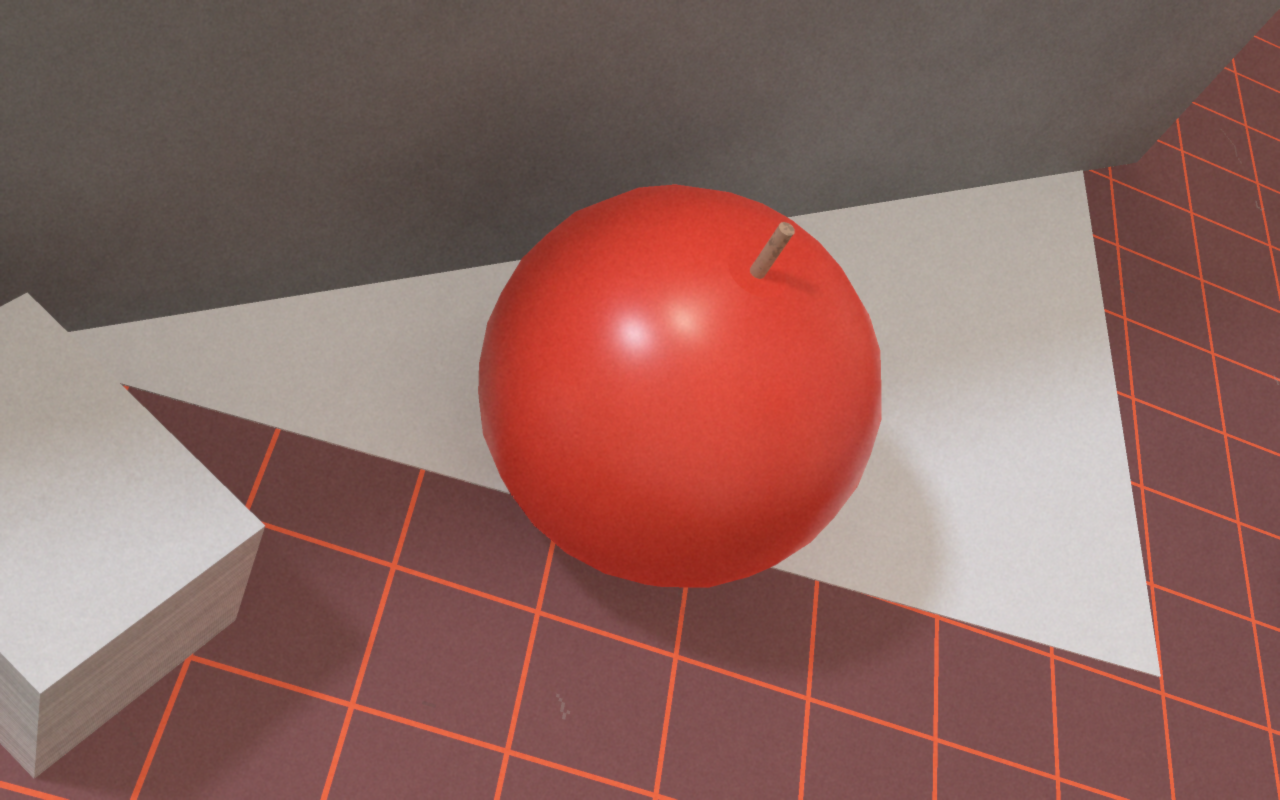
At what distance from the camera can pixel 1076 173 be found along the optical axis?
364mm

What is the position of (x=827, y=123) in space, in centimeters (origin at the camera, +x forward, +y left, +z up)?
(28.5, -3.9, 5.7)

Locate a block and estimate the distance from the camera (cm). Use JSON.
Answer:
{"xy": [98, 543], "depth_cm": 18.1}

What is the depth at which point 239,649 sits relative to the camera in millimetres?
212

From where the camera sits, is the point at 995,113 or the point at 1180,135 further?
the point at 1180,135

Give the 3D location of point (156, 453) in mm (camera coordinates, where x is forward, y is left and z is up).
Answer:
(191, 67, -7)

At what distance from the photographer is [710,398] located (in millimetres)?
199

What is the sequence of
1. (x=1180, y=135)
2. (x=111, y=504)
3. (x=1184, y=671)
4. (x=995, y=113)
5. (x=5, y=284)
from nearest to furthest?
(x=111, y=504) < (x=5, y=284) < (x=1184, y=671) < (x=995, y=113) < (x=1180, y=135)

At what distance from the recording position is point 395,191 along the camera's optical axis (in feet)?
0.783

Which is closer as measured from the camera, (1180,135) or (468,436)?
(468,436)

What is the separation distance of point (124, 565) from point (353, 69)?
80 mm

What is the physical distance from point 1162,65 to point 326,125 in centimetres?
21.4

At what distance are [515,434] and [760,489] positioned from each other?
38mm

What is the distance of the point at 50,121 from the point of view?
0.624 feet

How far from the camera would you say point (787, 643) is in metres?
0.249

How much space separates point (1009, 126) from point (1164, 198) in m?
0.074

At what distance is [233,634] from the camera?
21.3 cm

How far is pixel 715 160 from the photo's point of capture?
27.8 cm
